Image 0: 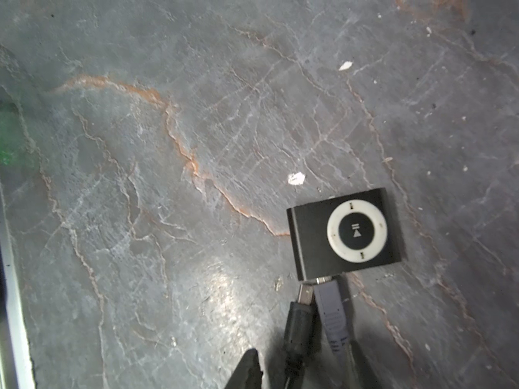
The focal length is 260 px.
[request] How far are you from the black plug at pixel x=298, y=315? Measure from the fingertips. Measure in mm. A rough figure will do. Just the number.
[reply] 18
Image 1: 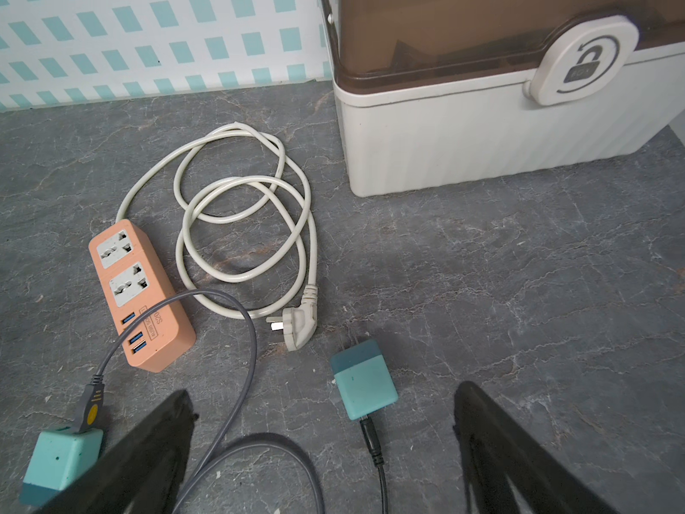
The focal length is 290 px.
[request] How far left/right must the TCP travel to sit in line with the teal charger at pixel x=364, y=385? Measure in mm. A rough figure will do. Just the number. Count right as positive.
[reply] +35
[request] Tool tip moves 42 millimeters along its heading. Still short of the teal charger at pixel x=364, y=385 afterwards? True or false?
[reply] true
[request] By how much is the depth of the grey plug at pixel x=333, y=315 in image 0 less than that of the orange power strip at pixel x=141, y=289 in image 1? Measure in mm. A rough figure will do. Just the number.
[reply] 179
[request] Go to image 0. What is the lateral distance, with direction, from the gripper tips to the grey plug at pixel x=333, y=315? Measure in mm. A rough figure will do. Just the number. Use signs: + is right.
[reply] +14
